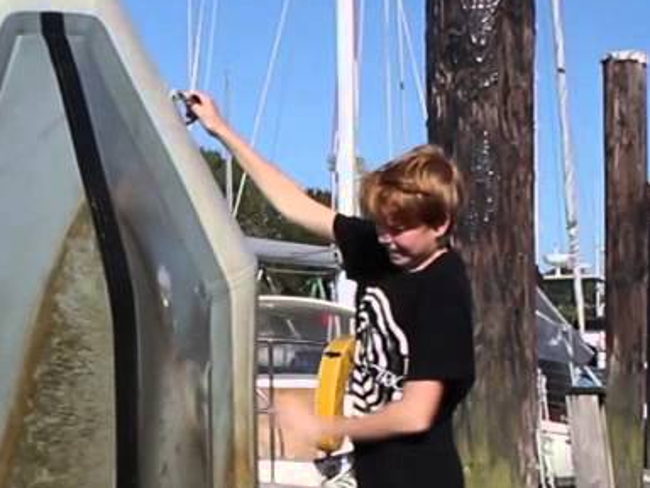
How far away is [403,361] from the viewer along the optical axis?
4127 millimetres

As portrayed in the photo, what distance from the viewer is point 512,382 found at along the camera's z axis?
5.11m

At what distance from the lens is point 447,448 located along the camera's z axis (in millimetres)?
4179

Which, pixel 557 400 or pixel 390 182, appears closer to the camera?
pixel 390 182

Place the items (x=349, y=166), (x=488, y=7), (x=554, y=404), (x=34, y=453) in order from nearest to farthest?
(x=34, y=453), (x=488, y=7), (x=349, y=166), (x=554, y=404)

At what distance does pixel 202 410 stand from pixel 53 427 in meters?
0.57

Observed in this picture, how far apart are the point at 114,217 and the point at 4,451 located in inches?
27.6

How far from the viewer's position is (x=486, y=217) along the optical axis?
510cm

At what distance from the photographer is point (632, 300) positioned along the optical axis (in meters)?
16.8

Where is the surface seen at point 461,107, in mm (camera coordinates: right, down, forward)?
(367, -372, 5112)

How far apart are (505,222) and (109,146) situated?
1.20m

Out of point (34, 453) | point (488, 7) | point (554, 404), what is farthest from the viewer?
point (554, 404)

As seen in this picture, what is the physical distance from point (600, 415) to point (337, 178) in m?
2.86

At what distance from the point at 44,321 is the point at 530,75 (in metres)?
1.71

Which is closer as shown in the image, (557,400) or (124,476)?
(124,476)

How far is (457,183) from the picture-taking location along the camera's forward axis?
13.8ft

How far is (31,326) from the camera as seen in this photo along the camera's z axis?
13.7 ft

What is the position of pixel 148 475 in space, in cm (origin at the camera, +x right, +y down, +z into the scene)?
(-43, 57, 443)

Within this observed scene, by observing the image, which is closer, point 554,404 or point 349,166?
point 349,166

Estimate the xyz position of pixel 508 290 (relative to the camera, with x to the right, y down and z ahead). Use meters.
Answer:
(0.50, 0.13, 5.11)

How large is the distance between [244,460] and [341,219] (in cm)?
85

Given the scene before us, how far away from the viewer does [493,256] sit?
16.7ft

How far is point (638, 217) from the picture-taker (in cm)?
1711
